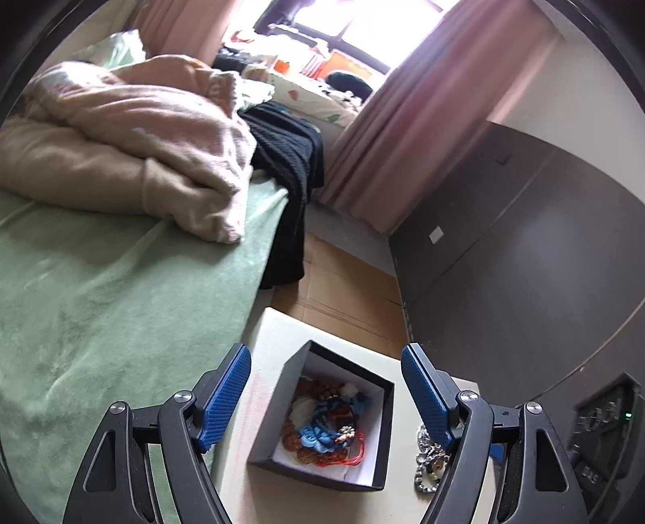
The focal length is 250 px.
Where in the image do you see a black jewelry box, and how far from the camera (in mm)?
(379, 407), 220 mm

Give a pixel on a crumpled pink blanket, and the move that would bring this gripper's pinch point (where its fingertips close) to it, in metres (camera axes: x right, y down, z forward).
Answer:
(153, 133), offset (-0.233, -0.236, 0.105)

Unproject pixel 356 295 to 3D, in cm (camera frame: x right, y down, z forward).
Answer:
(15.3, 7.1, 116.2)

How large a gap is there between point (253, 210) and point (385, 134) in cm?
116.7

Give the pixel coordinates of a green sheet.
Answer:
(101, 306)

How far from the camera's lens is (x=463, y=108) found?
103.8 centimetres

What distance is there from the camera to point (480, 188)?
41.25 inches

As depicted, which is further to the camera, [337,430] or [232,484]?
[337,430]

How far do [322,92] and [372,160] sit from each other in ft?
1.863

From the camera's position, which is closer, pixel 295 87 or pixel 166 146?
pixel 166 146

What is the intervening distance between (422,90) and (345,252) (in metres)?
1.079

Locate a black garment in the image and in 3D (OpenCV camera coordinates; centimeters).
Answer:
(290, 161), at (-8.2, -28.8, 55.3)

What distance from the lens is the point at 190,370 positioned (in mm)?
194

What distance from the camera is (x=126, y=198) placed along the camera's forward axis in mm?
220

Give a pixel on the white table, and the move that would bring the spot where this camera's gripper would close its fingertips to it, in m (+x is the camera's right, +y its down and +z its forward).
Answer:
[282,335], offset (-0.047, 0.027, 0.144)

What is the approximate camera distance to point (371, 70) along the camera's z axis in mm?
1571

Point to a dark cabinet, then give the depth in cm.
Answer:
(524,262), 70.5 cm

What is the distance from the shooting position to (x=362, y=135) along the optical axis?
4.015 feet

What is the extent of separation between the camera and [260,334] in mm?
260

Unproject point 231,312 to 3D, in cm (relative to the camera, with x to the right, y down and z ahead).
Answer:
(-10.5, 3.6, 26.5)

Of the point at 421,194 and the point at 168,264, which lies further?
the point at 421,194

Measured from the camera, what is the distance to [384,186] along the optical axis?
1.460m

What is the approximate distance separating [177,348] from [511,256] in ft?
3.477
